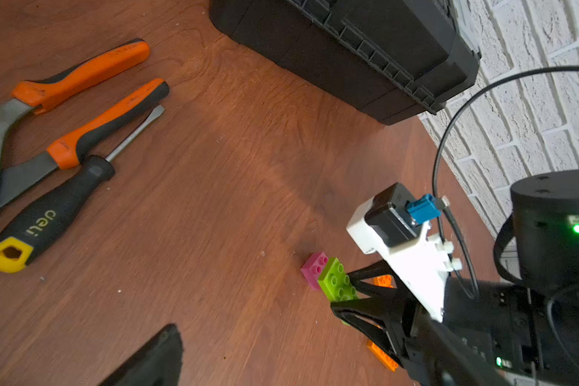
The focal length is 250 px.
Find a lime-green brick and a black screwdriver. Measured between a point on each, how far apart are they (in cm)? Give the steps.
Lime-green brick: at (334, 282), depth ≈ 28.5 cm
Black screwdriver: at (47, 217), depth ≈ 16.3 cm
Gap across the image ≈ 22.1 cm
Depth gap = 28.5 − 16.3 = 12.2 cm
Straight-line distance = √(gap across the image² + depth gap²) = √(22.1² + 12.2²) = 25.2 cm
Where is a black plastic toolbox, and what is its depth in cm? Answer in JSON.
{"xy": [364, 26], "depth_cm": 30.0}
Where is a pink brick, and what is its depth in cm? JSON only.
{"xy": [314, 264], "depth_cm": 30.7}
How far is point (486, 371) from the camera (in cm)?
6.6
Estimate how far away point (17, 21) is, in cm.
19.2
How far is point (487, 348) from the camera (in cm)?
18.5
